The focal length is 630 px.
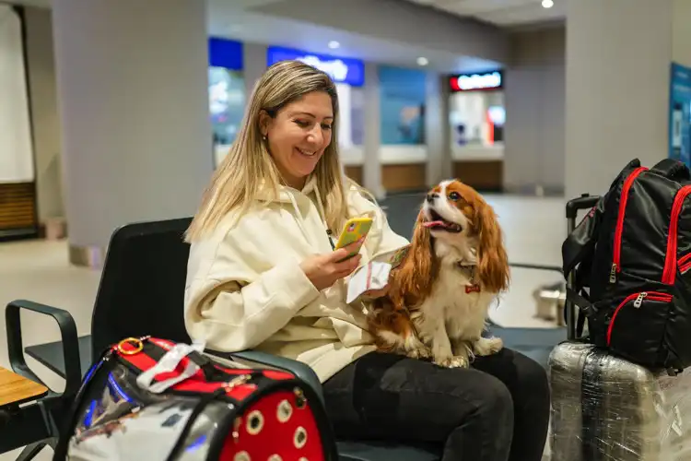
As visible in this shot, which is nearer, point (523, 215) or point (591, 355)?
point (591, 355)

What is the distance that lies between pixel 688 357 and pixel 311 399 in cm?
111

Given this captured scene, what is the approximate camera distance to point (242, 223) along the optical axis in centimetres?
149

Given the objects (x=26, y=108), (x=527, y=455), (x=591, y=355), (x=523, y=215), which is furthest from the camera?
(x=523, y=215)

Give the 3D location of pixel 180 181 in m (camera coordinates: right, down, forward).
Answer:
(-1.63, -0.49, 6.26)

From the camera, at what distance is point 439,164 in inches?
605

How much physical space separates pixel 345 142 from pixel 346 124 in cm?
45

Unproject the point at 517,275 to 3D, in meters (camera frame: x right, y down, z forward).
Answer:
(1.48, 0.38, 5.45)

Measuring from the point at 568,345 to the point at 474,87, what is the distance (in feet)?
44.0

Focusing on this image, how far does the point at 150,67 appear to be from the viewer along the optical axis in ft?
19.4

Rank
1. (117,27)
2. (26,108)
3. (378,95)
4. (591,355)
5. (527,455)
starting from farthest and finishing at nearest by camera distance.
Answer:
(378,95), (26,108), (117,27), (591,355), (527,455)

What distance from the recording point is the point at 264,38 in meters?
9.91

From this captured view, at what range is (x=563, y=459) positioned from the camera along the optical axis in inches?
75.1

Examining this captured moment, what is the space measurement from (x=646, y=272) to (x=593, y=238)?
199mm

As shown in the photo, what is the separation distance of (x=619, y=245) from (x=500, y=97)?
52.8 ft

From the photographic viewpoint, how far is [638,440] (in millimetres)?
1762

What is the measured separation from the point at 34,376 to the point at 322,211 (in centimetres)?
87

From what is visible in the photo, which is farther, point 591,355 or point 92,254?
point 92,254

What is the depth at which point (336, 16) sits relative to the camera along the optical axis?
8883 mm

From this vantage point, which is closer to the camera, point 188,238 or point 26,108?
point 188,238

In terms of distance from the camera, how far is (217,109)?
34.2ft

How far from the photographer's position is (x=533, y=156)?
1397cm

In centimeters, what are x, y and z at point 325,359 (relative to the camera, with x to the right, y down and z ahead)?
(-5, 30, 148)
